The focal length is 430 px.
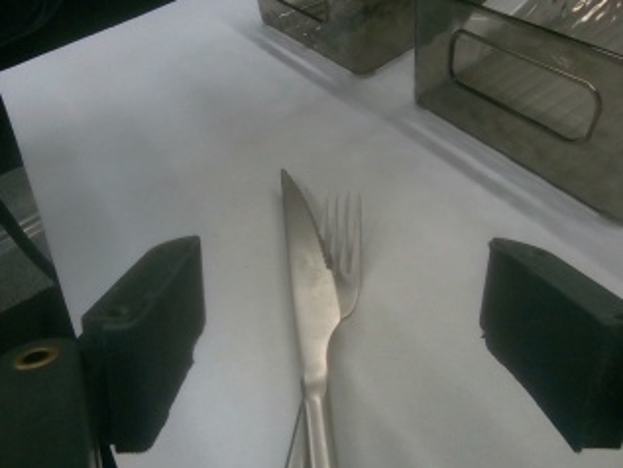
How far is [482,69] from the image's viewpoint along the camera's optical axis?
0.223 meters

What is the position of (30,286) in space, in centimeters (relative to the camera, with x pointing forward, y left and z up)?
(107.8, 72.3, -13.4)

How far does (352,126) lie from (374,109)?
0.88 inches

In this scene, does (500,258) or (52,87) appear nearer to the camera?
(500,258)

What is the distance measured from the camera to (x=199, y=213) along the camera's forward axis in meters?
0.255

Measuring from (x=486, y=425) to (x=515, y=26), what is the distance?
0.557 feet

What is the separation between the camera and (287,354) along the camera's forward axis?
19.1 centimetres

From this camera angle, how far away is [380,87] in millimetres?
306

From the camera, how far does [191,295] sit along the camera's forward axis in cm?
9.1

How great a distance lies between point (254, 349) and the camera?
7.68 inches

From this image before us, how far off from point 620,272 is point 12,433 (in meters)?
0.224

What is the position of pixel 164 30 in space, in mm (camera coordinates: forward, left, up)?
(417, 146, 201)

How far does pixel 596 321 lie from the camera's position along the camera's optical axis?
0.067m

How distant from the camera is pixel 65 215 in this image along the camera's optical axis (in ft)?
0.895

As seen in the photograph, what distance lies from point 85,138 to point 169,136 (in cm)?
7.3

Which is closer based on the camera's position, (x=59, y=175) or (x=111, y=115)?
(x=59, y=175)

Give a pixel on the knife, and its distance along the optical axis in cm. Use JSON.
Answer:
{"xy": [305, 284], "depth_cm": 19.4}

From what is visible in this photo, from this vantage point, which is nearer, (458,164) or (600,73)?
(600,73)
